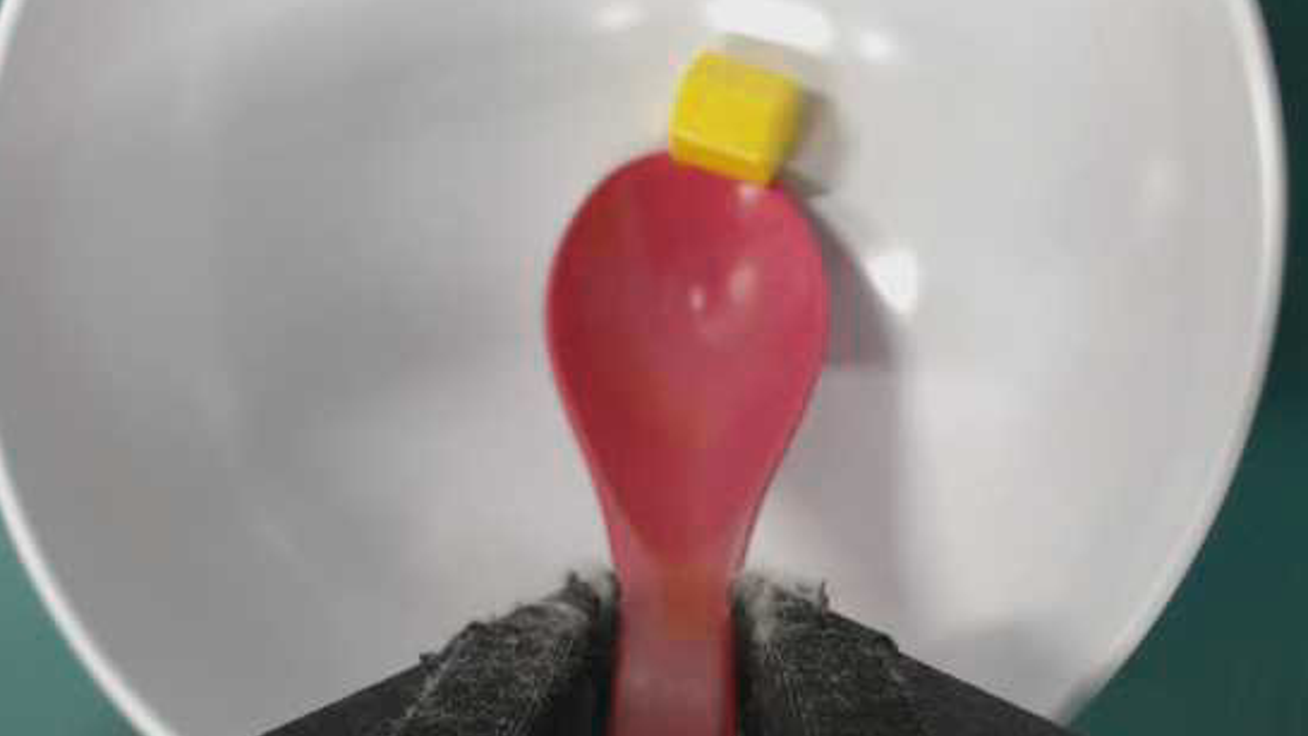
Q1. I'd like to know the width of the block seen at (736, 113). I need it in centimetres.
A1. 2 centimeters

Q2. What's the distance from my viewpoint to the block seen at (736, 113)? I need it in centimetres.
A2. 21 centimeters

